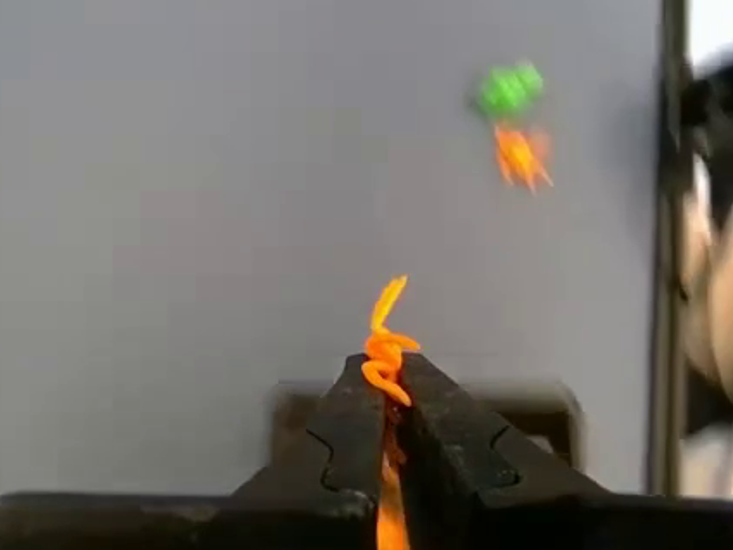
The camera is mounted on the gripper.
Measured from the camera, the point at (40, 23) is 206 mm away.
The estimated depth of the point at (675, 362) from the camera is 296 mm.
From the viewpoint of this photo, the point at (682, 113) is 315 mm away.
